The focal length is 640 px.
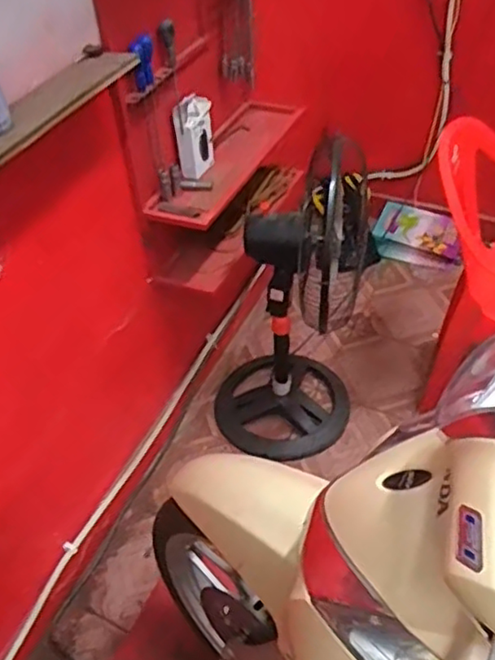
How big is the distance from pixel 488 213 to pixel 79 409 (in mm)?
1512

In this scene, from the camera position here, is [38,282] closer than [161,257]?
Yes

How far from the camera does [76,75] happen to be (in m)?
1.037

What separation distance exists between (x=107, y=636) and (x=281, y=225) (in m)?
0.995

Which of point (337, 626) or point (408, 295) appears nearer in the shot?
point (337, 626)

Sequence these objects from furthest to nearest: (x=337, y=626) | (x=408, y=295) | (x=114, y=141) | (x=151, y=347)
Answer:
(x=408, y=295)
(x=151, y=347)
(x=114, y=141)
(x=337, y=626)

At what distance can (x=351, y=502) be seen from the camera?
0.640 meters

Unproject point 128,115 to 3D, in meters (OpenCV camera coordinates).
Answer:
(-0.223, -0.400, 1.223)

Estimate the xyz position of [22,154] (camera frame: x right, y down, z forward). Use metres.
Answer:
(-0.314, -0.244, 0.904)

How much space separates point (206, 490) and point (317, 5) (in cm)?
139.7

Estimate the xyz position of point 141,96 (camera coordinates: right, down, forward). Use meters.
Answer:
(-0.203, -0.444, 1.251)

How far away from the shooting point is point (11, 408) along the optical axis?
1.189 meters

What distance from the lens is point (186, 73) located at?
1453 millimetres

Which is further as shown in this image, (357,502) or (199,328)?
(199,328)

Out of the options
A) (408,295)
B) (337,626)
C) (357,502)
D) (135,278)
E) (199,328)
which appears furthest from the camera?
(408,295)

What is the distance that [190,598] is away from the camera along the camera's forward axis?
3.922 feet

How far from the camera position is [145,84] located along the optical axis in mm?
1253

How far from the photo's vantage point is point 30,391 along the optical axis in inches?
48.28

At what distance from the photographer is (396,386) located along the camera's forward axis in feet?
5.856

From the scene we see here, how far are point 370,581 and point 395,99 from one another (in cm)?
179.1

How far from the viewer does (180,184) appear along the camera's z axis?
4.745 ft

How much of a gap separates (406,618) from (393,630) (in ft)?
0.079

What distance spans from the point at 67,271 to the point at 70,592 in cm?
76.5
